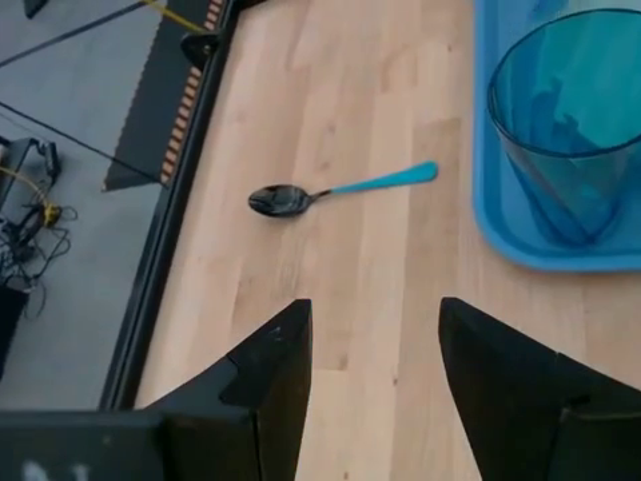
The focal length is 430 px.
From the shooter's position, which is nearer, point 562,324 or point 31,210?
point 562,324

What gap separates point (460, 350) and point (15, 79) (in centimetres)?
400.2

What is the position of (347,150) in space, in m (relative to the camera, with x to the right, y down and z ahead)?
(0.030, -0.098, 0.474)

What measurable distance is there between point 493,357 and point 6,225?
9.066ft

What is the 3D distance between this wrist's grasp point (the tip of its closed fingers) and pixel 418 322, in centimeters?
27.1

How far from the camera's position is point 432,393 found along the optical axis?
13.35 inches

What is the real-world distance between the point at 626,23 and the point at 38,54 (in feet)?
12.84

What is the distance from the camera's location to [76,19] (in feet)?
10.13

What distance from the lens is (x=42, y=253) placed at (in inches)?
87.48

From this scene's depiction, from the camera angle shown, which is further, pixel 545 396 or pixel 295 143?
pixel 295 143

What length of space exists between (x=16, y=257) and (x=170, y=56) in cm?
128.3

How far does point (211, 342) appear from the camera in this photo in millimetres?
465

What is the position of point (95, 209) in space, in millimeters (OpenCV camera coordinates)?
(-1094, -152, 2142)

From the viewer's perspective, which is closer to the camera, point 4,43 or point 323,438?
point 323,438

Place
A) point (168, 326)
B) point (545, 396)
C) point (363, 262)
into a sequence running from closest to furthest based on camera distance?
1. point (545, 396)
2. point (363, 262)
3. point (168, 326)

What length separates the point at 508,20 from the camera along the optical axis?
0.43 m

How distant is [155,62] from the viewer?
2.37m

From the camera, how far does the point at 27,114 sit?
9.494 feet

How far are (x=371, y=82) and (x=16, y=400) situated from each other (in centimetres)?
213.4

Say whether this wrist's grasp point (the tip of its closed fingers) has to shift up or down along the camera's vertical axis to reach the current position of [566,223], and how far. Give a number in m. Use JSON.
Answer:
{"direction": "up", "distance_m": 0.031}

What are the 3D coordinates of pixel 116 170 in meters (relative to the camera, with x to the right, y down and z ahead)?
(-1.008, -0.347, 2.180)

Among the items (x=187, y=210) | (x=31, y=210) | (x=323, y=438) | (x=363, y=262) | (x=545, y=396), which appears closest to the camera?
(x=545, y=396)

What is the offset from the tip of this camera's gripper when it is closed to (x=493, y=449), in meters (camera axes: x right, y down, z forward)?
(0.016, 0.017, -0.034)

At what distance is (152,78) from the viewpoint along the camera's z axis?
2.33 m

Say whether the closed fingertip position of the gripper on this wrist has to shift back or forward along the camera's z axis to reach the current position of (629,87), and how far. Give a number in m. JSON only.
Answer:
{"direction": "forward", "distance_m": 0.122}

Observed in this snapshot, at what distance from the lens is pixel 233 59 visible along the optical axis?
638 mm

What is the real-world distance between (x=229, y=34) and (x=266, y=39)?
7.1cm
